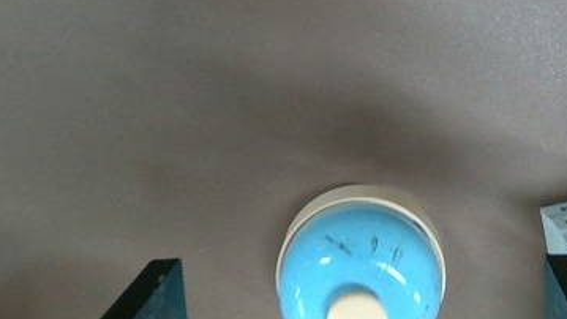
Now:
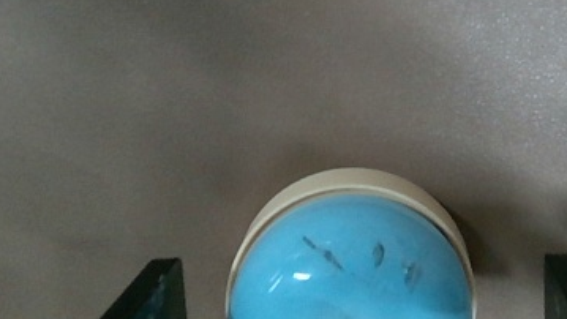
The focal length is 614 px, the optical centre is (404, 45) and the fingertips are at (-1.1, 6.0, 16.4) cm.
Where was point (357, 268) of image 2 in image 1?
[361, 253]
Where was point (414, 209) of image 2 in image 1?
[398, 211]
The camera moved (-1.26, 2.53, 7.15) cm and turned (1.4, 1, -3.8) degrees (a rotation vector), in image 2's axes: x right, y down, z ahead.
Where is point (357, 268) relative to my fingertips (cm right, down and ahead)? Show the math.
In image 1: (361, 253)
Lens distortion: small
With the camera's turn undone = (361, 253) rotated by (-1.4, -1, 3.8) degrees = (335, 266)
Parallax in x = 335 - 357 = -22 px
Pixels from centre = 335 - 404 = -69 px
Depth = (focal length · move right - pixels from centre · move ahead) / parallax = (614 · (-1.26) - (-69) · 7.15) / (-22) = (-773.64 - (-493.35)) / (-22) = -280.29 / (-22) = 12.7 cm
Right of the camera = (x - centre x) · depth / focal length = (357 - 404) · 12.7 / 614 = -1.0 cm
Down from the camera = (y - centre y) · depth / focal length = (268 - 45) · 12.7 / 614 = 4.6 cm
Offset = (right, down, depth) - fingertips = (-1.0, 4.6, 12.7) - (-1.1, 6.0, 16.4) = (0.1, -1.4, -3.7) cm
Would the fingertips close on that exact spot? maybe
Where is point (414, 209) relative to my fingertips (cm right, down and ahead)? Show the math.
In image 1: (398, 211)
Lens distortion: small
With the camera's turn undone = (398, 211) rotated by (-1.4, -1, 3.8) degrees = (376, 226)
Parallax in x = 376 - 414 = -38 px
Pixels from centre = 376 - 404 = -28 px
Depth = (focal length · move right - pixels from centre · move ahead) / parallax = (614 · (-1.26) - (-28) · 7.15) / (-38) = (-773.64 - (-200.2)) / (-38) = -573.44 / (-38) = 15.1 cm
Right of the camera = (x - centre x) · depth / focal length = (414 - 404) · 15.1 / 614 = 0.2 cm
Down from the camera = (y - centre y) · depth / focal length = (209 - 45) · 15.1 / 614 = 4.0 cm
Offset = (right, down, depth) - fingertips = (0.2, 4.0, 15.1) - (-1.1, 6.0, 16.4) = (1.3, -2.0, -1.3) cm
Would the fingertips close on that exact spot? no
